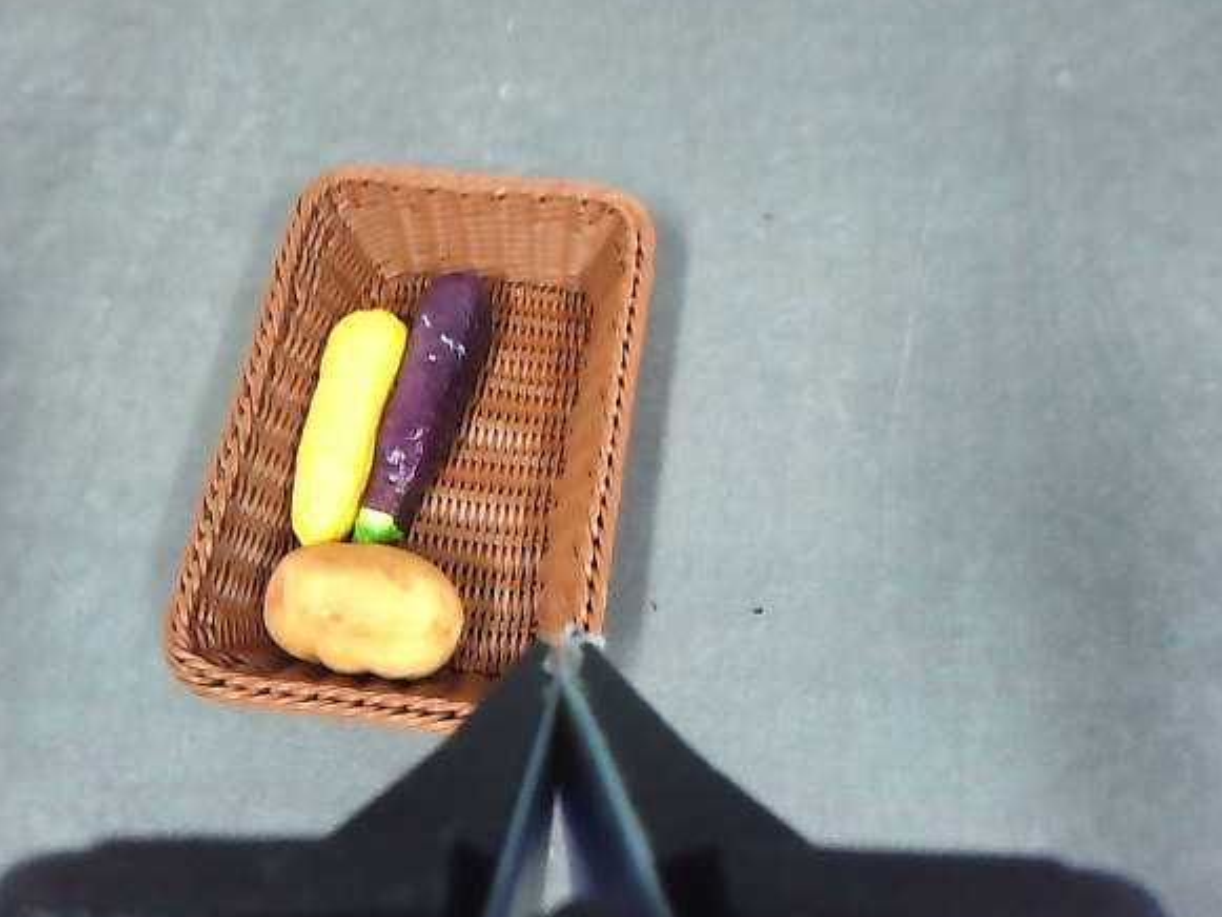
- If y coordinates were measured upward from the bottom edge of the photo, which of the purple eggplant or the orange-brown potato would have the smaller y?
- the orange-brown potato
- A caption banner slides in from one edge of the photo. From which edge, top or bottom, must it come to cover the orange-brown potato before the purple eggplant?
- bottom
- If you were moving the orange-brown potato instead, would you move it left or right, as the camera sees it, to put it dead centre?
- right
